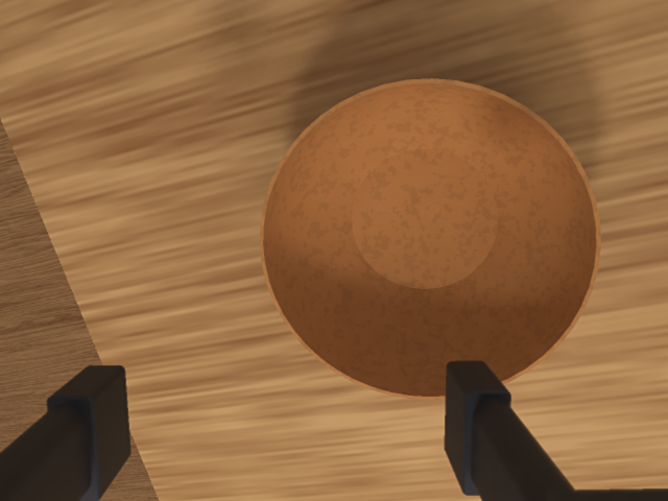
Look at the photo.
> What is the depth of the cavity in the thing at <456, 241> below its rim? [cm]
4.4 centimetres
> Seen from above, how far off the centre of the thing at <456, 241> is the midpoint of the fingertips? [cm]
3.5 centimetres
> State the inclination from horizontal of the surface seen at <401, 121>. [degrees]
44 degrees
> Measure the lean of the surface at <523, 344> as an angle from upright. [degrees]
11 degrees
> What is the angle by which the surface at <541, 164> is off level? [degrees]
57 degrees
